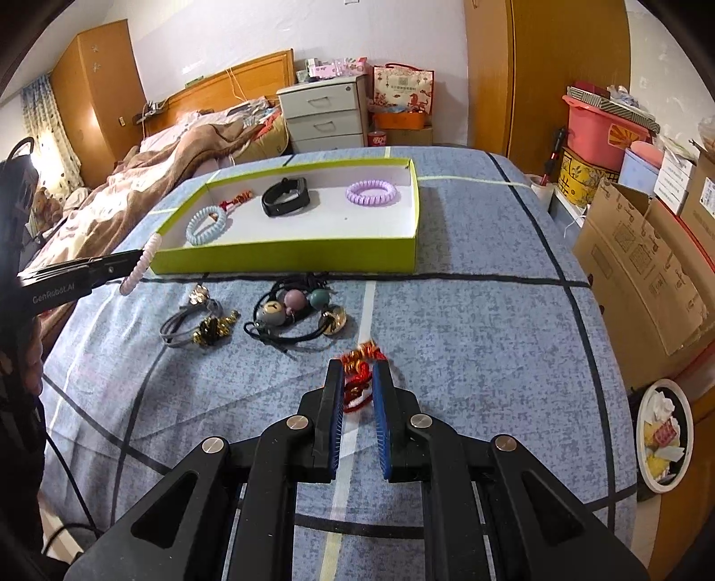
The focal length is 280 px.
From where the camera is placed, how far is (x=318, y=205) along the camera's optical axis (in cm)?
27.6

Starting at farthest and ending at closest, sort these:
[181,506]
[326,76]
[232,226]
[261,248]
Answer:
1. [326,76]
2. [232,226]
3. [261,248]
4. [181,506]

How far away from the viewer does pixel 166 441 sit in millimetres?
128

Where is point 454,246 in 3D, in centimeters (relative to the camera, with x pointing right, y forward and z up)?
(8.1, 21.4, 4.5)

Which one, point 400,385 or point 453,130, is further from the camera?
point 453,130

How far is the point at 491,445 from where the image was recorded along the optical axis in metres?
0.063

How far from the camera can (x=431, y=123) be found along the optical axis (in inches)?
54.83

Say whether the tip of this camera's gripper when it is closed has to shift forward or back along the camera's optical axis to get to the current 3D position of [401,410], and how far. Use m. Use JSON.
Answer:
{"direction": "back", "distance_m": 0.046}

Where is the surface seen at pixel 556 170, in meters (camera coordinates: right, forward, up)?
(0.768, 0.755, 0.495)

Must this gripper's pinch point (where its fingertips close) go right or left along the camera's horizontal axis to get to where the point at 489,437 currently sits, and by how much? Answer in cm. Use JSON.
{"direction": "right", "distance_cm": 6.8}

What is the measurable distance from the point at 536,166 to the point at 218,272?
3.676 ft

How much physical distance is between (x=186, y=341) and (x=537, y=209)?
35.5 cm

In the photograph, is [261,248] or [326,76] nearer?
[261,248]

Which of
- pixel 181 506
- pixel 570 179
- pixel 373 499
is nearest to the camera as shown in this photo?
pixel 181 506

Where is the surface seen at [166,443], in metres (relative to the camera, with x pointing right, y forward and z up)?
(-0.121, 0.127, -0.092)

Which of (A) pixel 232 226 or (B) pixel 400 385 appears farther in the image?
(A) pixel 232 226

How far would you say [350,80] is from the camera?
0.969 meters

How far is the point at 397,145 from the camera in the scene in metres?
1.410

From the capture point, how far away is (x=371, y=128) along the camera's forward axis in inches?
52.20

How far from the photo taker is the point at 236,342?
0.583ft

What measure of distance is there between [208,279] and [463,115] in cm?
180.4

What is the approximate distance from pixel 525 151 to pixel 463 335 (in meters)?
1.027

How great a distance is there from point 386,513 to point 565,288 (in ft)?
0.649

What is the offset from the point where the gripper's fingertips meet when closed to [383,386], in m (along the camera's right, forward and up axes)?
(0.009, -0.035, 0.006)

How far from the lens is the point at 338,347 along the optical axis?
0.167 meters

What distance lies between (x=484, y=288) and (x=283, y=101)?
138.3 cm

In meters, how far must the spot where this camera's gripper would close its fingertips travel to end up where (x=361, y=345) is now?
0.031
